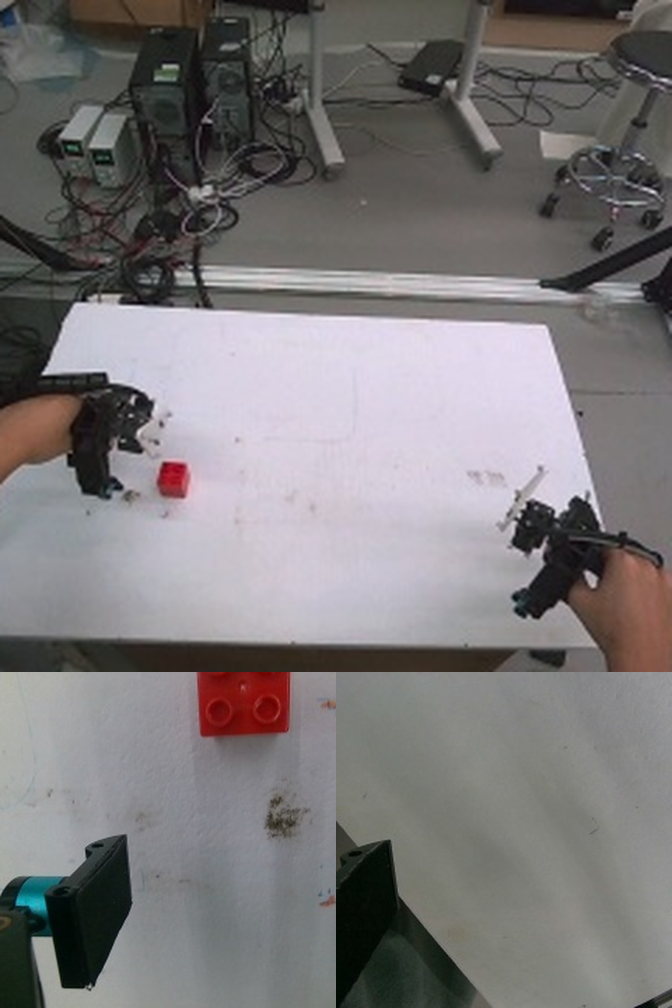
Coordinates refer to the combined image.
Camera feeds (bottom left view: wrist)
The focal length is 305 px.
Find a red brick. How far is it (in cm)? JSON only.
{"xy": [244, 705], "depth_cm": 10.3}
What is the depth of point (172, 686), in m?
0.142
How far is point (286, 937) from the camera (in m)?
0.174
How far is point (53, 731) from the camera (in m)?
0.156
